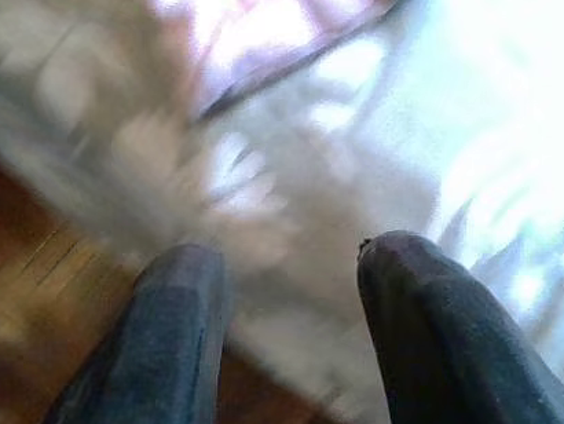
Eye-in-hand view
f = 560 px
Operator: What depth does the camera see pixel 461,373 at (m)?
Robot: 0.061 meters
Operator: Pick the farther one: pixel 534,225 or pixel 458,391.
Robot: Pixel 534,225
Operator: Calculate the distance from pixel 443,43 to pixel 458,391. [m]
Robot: 0.284 meters
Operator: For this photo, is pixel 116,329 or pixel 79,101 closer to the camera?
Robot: Pixel 116,329
